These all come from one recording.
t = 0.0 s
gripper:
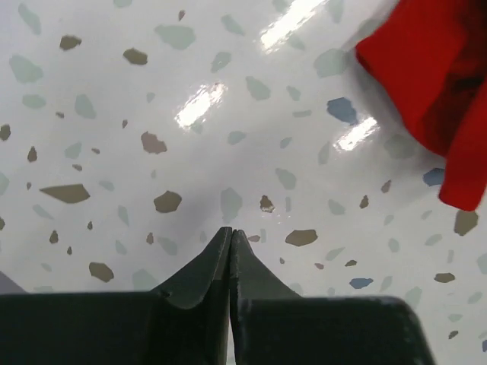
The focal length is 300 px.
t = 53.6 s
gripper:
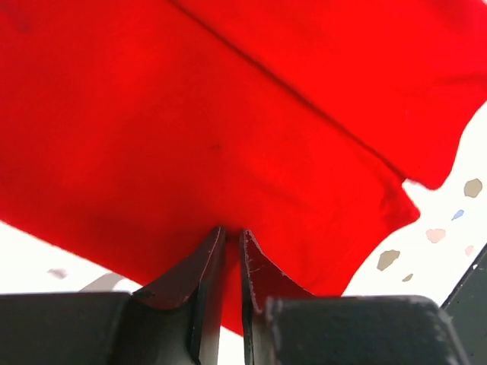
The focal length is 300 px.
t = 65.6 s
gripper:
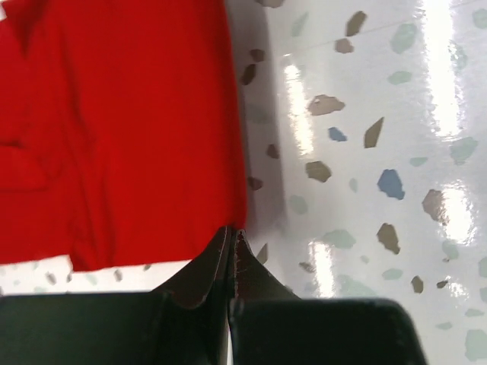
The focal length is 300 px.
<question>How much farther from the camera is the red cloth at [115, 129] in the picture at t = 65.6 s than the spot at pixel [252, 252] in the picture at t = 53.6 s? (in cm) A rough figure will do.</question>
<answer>11</answer>
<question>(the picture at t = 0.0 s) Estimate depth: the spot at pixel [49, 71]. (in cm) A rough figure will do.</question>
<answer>17</answer>
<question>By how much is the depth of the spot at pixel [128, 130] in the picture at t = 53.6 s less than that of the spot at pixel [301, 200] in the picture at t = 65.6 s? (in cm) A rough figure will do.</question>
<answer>6</answer>
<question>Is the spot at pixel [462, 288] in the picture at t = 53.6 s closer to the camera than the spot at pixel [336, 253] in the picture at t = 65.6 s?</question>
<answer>no</answer>
